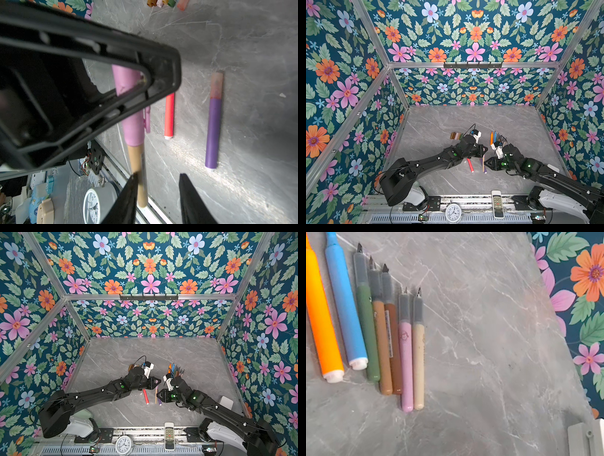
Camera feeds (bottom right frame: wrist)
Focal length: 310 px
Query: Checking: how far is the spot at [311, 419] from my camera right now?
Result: It's 0.22 m away.
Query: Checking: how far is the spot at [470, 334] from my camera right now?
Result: It's 0.38 m away.
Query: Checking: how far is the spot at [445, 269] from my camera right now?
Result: It's 0.39 m away.
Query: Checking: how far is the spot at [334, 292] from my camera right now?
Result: It's 0.27 m away.
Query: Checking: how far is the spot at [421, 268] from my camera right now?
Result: It's 0.37 m away.
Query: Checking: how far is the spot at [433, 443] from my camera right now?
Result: It's 0.28 m away.
